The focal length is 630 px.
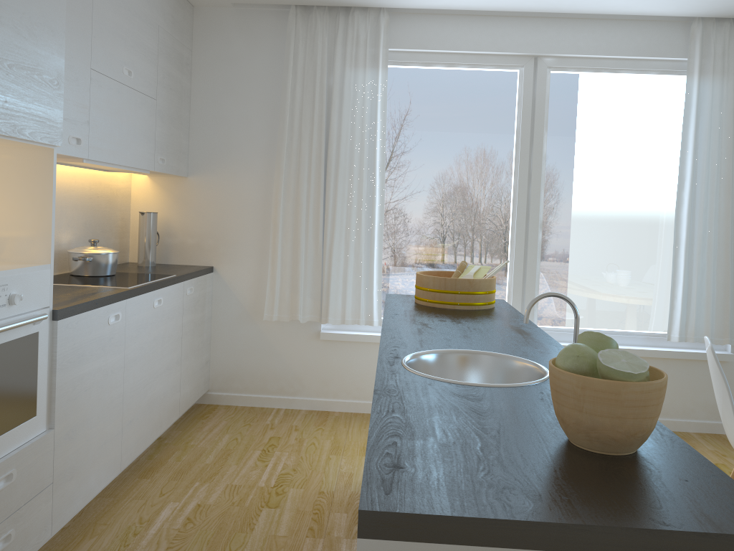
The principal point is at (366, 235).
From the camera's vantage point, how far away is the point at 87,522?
8.80ft

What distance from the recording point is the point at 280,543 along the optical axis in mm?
2584

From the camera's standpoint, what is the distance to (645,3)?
385 centimetres

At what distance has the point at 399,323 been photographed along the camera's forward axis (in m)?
2.39

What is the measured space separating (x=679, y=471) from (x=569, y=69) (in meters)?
3.65

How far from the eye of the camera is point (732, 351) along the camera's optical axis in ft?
13.8

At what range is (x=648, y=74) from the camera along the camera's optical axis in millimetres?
4248

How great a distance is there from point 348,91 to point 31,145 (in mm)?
2330

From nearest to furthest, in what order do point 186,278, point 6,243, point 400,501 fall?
1. point 400,501
2. point 6,243
3. point 186,278

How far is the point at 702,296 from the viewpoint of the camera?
13.4 feet

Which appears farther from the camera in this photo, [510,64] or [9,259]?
[510,64]

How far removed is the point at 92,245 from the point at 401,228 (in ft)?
6.44

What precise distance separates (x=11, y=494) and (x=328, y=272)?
236cm

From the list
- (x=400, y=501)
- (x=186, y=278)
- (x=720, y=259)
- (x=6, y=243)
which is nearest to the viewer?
(x=400, y=501)

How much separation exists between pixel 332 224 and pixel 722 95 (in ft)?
8.69

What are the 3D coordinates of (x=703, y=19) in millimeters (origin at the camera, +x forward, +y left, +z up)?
(4101, -2175, 1398)

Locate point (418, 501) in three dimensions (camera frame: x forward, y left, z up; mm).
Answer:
(900, -74, -378)

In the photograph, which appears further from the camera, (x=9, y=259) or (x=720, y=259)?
(x=720, y=259)

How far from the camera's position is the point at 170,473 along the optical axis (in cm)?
322

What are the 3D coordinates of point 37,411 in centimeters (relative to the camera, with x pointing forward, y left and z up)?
(228, 118, -63)

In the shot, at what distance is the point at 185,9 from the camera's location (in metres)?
4.14

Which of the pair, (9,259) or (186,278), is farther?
(186,278)

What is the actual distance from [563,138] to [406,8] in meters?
1.37
